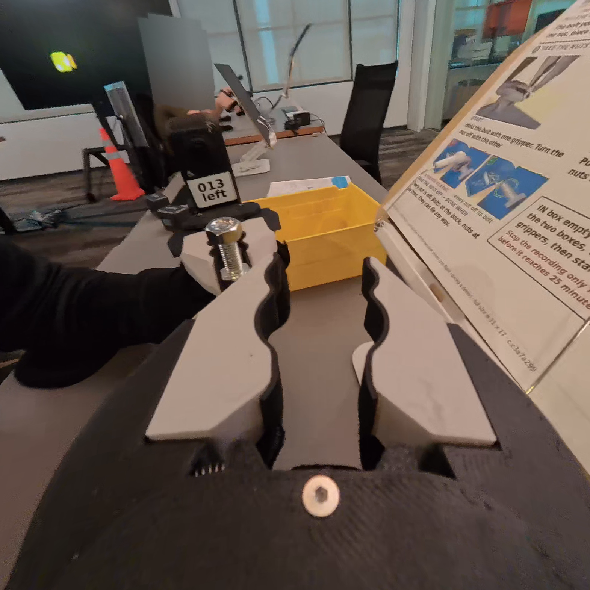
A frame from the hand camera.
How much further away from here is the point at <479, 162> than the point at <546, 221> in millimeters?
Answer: approximately 67 millimeters
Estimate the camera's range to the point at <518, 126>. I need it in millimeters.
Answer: approximately 212 millimeters
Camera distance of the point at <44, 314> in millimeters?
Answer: approximately 411 millimeters
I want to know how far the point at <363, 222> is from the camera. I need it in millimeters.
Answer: approximately 589 millimeters
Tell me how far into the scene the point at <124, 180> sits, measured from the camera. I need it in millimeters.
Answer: approximately 3495 millimeters
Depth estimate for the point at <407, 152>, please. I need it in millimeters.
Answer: approximately 3731 millimeters
